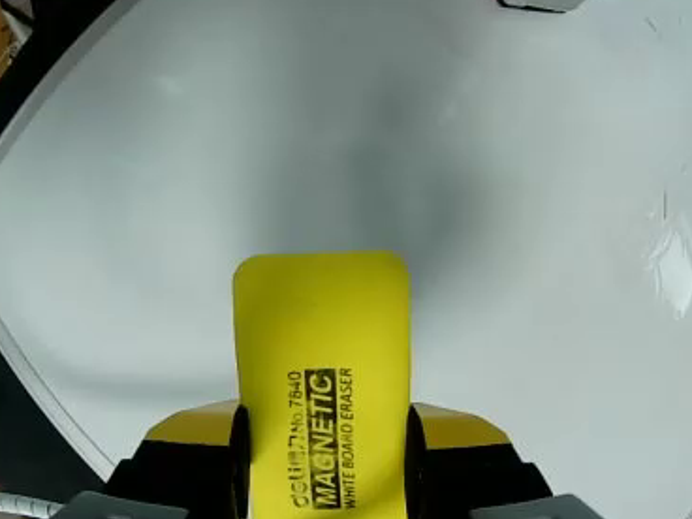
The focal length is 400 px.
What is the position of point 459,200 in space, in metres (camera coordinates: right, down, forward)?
(0.052, -0.027, 0.176)

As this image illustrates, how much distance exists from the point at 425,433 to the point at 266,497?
0.046 metres

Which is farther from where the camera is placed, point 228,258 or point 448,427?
point 228,258

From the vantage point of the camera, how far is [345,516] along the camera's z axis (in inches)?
3.53

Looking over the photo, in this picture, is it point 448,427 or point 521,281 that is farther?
point 521,281

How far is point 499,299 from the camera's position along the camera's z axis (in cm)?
17.7

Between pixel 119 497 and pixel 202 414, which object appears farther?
pixel 202 414

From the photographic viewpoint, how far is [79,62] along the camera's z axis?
17.0 centimetres

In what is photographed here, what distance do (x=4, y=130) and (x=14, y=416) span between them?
0.185 meters

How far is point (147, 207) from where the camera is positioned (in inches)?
6.82

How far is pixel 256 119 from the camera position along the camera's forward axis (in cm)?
17.3

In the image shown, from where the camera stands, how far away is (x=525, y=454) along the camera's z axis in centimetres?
17.9

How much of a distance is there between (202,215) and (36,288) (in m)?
0.114

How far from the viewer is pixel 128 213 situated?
0.568 ft

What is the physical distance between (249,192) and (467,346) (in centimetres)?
12.3

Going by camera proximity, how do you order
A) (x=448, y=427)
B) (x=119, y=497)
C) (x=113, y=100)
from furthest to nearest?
(x=113, y=100) > (x=448, y=427) > (x=119, y=497)

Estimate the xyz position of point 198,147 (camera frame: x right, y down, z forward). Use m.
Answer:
(-0.070, -0.052, 0.173)

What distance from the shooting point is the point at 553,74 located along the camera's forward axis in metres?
0.175

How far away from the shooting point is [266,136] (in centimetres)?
17.4

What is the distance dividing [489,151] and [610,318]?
0.112 m

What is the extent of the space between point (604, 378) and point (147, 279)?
0.246 meters

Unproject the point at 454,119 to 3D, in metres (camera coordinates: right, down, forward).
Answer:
(0.052, -0.066, 0.175)

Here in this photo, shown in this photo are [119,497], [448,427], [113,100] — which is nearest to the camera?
[119,497]
